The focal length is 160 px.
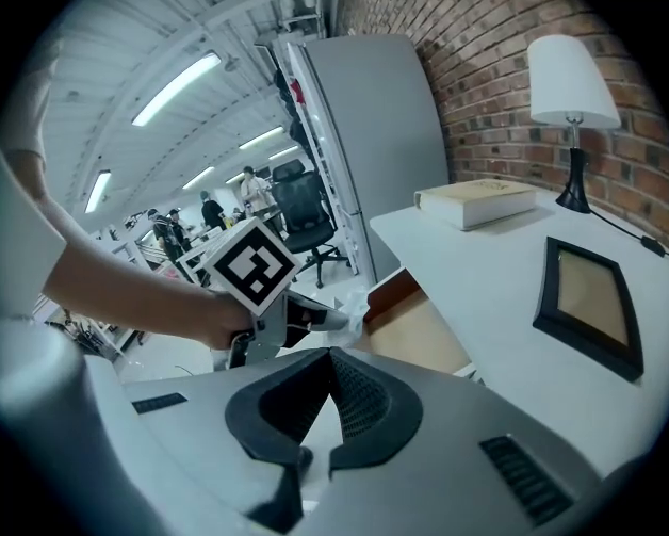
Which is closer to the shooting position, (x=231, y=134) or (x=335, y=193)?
(x=335, y=193)

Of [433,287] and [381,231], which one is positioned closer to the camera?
[433,287]

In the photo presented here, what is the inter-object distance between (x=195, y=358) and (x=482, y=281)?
2153 mm

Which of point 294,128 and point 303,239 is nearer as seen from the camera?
point 294,128

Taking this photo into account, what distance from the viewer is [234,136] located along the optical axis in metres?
2.938

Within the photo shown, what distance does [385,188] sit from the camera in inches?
26.08

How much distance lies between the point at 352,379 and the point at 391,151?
787 mm

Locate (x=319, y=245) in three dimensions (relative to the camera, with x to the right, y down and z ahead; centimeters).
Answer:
(-13.2, -19.0, 136.1)

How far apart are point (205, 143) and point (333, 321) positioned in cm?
476.4

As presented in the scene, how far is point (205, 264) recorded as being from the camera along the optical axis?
108 millimetres

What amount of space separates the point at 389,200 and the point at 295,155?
15.875 ft

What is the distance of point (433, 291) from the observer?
14.9cm

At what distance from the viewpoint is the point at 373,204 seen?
0.698 meters

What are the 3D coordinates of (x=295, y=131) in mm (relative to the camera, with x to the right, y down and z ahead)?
(-274, -963, 926)

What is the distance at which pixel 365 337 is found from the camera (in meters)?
0.447

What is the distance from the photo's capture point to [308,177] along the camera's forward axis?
1.500 metres

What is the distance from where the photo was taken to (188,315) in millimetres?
120

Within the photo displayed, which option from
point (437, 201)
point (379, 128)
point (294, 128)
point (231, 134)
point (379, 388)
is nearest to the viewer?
point (379, 388)

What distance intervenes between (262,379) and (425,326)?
0.396m

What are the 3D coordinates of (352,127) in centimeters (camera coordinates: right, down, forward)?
(7.1, -56.6, 52.8)

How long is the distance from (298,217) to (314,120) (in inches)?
41.61

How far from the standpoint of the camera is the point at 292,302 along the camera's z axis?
172 millimetres

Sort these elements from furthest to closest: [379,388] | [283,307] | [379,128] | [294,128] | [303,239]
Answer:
[303,239]
[294,128]
[379,128]
[283,307]
[379,388]
